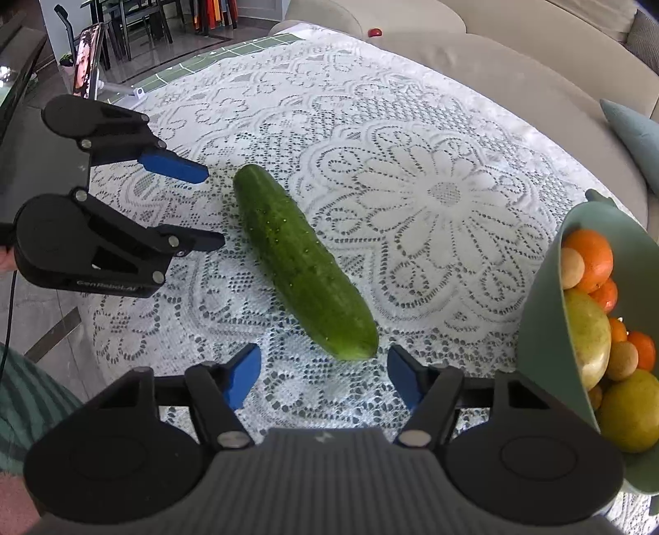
Question: If you stretched a string from the cucumber at (302, 263) straight to the point at (106, 343), how long would it be? In cm, please.
Answer: 15.3 centimeters

Question: the depth at the cucumber at (302, 263)? In cm, please.
Answer: 16.9 centimeters

Question: What's the z-distance of the point at (106, 343) from the camera? In cm, please.
Answer: 17.5 centimeters

Question: The point at (362, 413) — depth? In cm, please.
Answer: 16.1 centimeters

Question: Is the camera more than 10 centimeters away from the point at (375, 453)? Write 1 for yes and 0 for no.
Answer: 0

Question: Estimate the real-world distance between the point at (362, 413) and the point at (321, 139). In cm, please.
Answer: 25.1 centimeters

